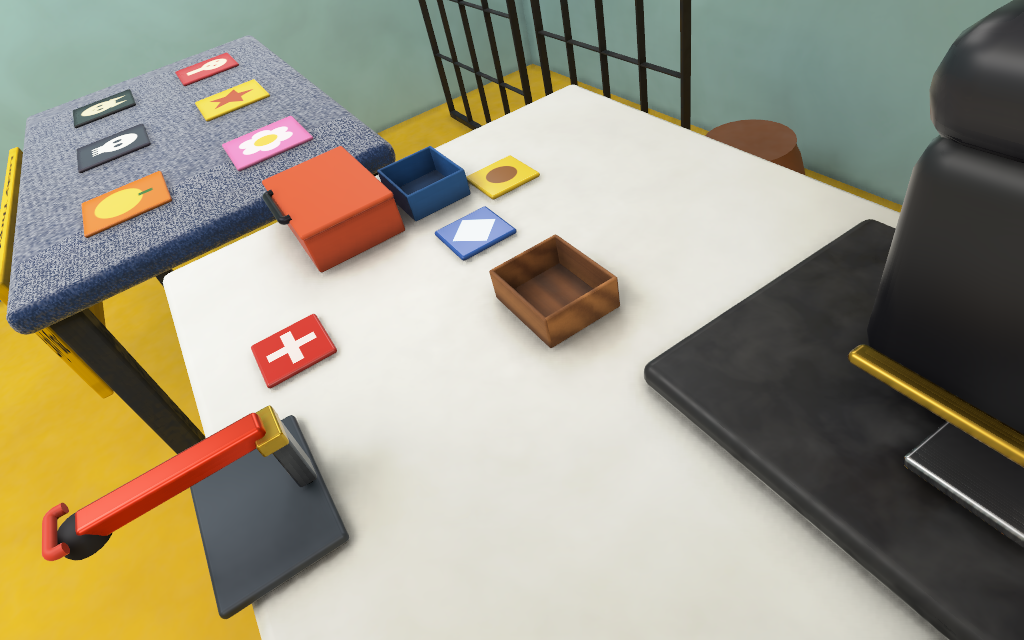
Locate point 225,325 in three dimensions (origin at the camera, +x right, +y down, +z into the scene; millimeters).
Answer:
(-389, 7, 819)

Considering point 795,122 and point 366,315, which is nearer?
point 366,315

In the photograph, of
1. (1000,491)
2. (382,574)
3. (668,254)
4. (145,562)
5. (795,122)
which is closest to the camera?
(1000,491)

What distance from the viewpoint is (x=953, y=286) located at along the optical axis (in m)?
0.423

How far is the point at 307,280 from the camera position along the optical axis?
2.819ft

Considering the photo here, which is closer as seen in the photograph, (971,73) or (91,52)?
(971,73)

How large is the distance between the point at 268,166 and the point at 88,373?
0.579m

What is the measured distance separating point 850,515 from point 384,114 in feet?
9.560

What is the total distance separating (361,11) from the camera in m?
2.678

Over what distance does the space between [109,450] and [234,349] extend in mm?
1311

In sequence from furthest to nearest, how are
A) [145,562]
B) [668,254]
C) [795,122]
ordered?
[795,122], [145,562], [668,254]

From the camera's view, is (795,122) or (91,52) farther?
(91,52)

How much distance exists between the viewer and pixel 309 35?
2617 millimetres

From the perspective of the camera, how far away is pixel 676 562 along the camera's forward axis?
0.475 metres

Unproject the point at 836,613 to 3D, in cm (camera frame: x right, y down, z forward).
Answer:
(23.0, 20.8, 42.7)

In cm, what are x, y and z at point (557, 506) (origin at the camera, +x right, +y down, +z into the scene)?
(4.0, 16.4, 52.9)

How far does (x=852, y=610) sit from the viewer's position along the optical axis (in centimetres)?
42.7

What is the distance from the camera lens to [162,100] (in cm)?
160.7

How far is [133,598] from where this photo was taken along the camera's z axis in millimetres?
1386

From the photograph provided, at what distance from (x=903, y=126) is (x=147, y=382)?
2.022 meters

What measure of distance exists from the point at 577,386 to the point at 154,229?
86.2cm

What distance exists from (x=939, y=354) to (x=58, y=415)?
229.8 cm

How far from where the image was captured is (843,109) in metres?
1.854
